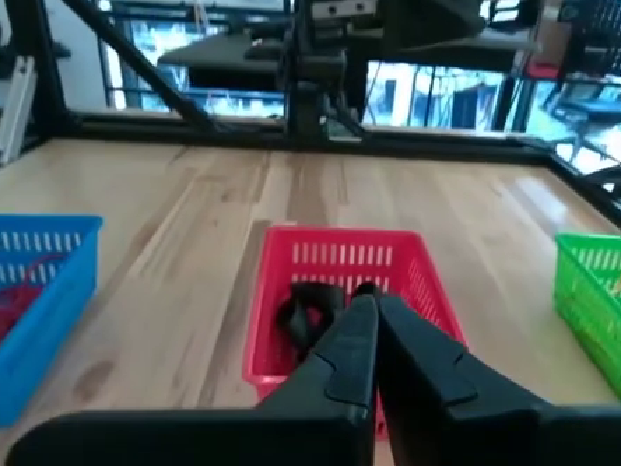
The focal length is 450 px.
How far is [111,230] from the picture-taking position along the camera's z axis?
0.440m

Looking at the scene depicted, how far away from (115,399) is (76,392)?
2.4cm

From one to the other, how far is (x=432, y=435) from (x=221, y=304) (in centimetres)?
30.0

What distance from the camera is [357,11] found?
31.8cm

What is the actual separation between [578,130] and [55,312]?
144.07 inches

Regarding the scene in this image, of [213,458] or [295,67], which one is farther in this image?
[295,67]

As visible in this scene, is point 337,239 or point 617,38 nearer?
point 337,239

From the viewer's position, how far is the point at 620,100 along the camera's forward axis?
3151mm

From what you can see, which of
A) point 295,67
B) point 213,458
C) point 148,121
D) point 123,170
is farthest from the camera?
point 148,121

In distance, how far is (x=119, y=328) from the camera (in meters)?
0.321

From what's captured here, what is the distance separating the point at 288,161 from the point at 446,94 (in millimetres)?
2939

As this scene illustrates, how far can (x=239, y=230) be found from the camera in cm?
45.1

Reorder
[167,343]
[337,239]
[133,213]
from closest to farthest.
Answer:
[167,343], [337,239], [133,213]

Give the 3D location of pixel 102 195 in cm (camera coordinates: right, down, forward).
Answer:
(-22.6, -4.1, 50.8)

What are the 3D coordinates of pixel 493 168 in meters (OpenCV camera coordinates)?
(0.266, -0.094, 0.645)

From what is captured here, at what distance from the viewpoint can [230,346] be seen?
0.307m

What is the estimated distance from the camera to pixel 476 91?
10.441ft

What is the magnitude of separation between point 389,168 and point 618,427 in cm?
60.6

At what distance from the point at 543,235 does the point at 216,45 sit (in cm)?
91.4

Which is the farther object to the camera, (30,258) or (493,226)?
(493,226)

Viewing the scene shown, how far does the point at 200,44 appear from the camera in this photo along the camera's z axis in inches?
44.07

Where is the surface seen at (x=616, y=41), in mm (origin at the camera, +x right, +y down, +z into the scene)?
(1497, -940, 2125)

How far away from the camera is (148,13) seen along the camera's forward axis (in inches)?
117.50
